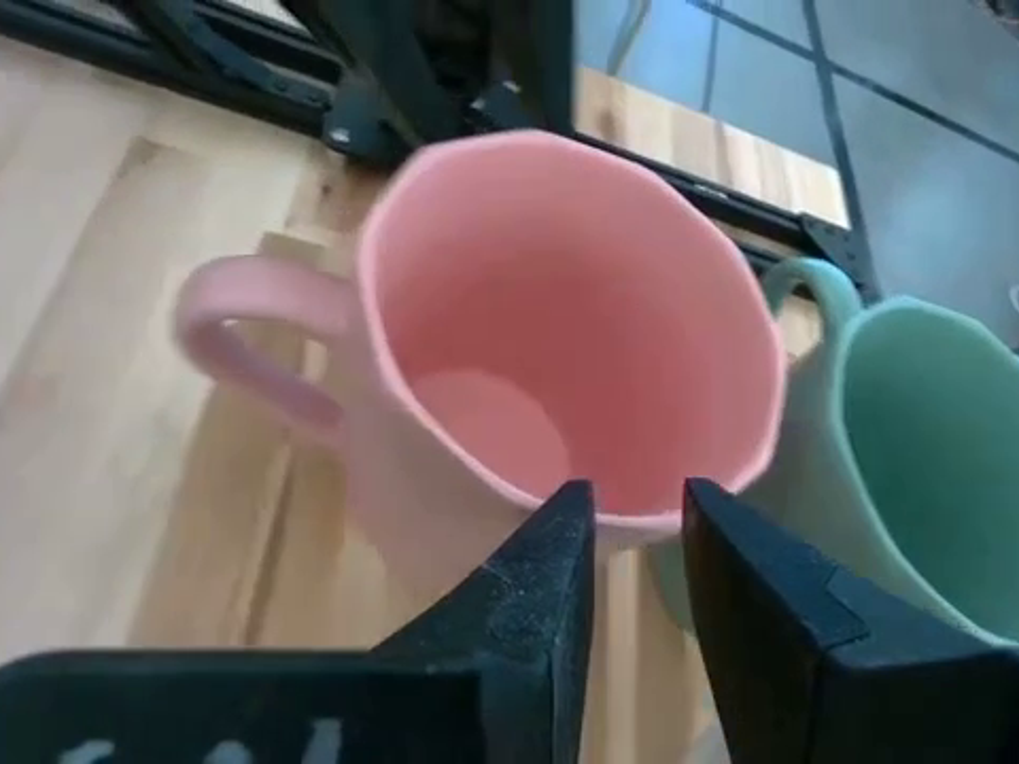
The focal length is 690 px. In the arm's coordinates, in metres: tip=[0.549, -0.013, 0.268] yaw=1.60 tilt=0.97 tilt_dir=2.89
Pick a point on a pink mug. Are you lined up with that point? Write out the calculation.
Pink mug: at (540, 319)
Going straight down, the gripper lands at: (386, 706)
Error right in the picture ~ -0.004 m
Error up in the picture ~ 0.070 m
Picture right, in the arm's axes = (cos(yaw), sin(yaw)) = (cos(1.60), sin(1.60)) = (-0.029, 1.000)
Picture up, in the arm's axes = (-sin(yaw), cos(yaw)) = (-1.000, -0.029)
Move = error right * picture right + error up * picture up = -0.004 * (-0.029, 1.000) + 0.070 * (-1.000, -0.029) = (-0.070, -0.006) m
New position = tip + move = (0.549, -0.013) + (-0.070, -0.006) = (0.479, -0.019) m
Distance to move = sqrt((-0.070)**2 + (-0.006)**2) = 0.070 m
Lined up (within 0.02 m)? 0.070 >= 0.02, so no
